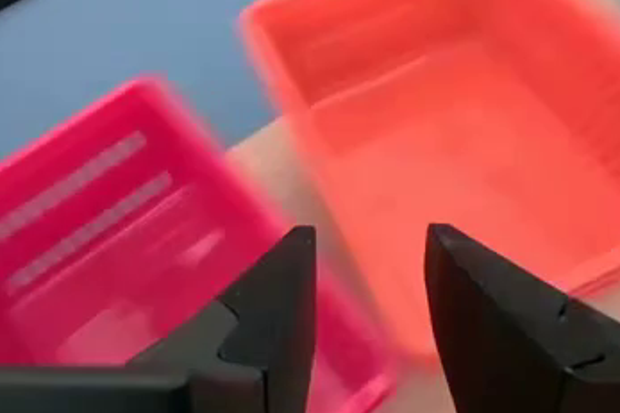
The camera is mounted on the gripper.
Test item: indicate whether the orange basket at (x=495, y=111) is located left or right of the gripper. right
Is the red basket at (x=83, y=249) higher or lower than the gripper's aim point in the wrist camera, and by what distance? 7.4 cm down
Question for the scene: gripper goes 23 cm ahead in its facing direction — is the red basket at (x=83, y=249) still beyond it? Answer yes or no. no
Determine if the red basket at (x=83, y=249) is positioned left of the end effector. Answer yes or no. yes
if the hand moves 7 cm straight ahead, does it still fall short of the orange basket at (x=495, y=111)
Answer yes or no. yes
